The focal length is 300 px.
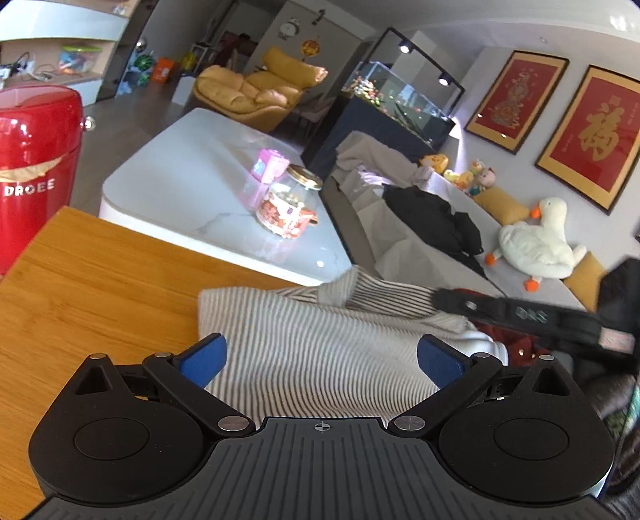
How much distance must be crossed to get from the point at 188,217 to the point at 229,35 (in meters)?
5.968

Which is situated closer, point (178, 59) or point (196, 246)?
point (196, 246)

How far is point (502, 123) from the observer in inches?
74.77

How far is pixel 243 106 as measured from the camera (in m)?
1.807

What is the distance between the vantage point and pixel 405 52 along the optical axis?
2.092 metres

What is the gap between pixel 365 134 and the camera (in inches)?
84.74

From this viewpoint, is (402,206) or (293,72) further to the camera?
(293,72)

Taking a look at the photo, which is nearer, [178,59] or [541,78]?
[541,78]

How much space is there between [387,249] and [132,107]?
2445 millimetres

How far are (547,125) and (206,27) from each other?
222.72 inches

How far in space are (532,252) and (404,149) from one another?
1.514 meters

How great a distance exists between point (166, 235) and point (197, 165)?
1.117 feet

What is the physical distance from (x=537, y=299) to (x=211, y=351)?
154.6 centimetres

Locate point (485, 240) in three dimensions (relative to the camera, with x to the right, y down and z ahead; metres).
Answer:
(0.969, -0.144, 1.579)

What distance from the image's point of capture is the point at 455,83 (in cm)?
230.0

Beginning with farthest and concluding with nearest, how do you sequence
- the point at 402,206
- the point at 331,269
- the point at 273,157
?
the point at 402,206 → the point at 273,157 → the point at 331,269

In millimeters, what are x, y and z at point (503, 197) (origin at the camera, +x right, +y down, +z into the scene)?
(1200, -447, 1671)

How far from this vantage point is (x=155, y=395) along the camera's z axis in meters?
0.079

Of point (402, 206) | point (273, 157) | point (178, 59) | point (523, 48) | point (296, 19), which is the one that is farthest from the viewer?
point (296, 19)

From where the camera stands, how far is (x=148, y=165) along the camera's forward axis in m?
0.586

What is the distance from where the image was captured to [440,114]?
239.1cm

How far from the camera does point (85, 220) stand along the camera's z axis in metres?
0.214

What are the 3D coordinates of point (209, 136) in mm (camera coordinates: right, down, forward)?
(-408, -471, 975)
